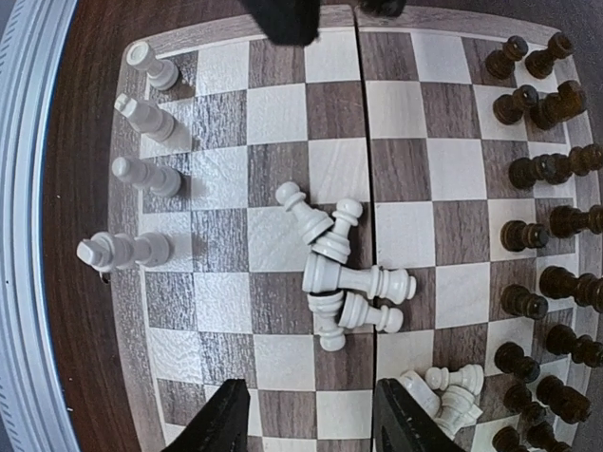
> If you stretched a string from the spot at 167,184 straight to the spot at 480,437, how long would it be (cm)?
~21.7 cm
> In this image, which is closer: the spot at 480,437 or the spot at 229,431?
the spot at 229,431
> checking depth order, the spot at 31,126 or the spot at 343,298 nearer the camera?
the spot at 343,298
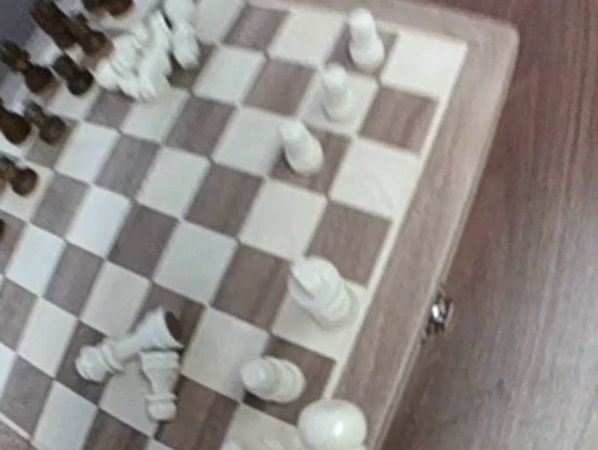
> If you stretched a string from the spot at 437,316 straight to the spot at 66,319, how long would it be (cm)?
~16.7 cm
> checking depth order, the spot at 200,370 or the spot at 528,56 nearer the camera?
the spot at 200,370
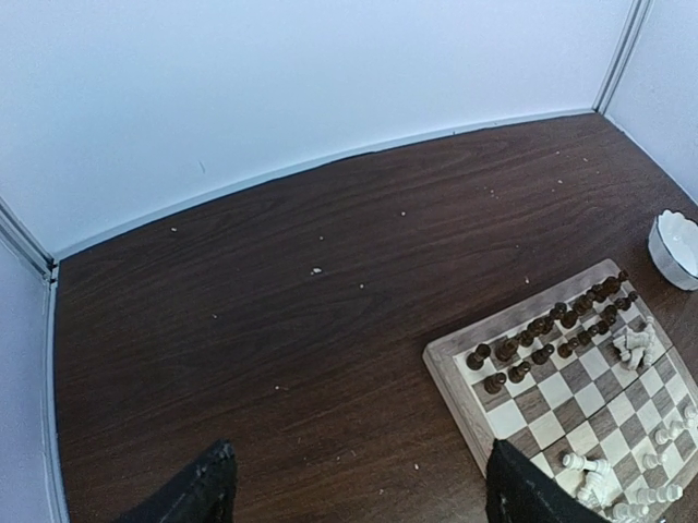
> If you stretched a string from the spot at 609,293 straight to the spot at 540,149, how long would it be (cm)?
~32.8 cm
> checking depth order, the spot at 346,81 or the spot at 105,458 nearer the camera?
the spot at 105,458
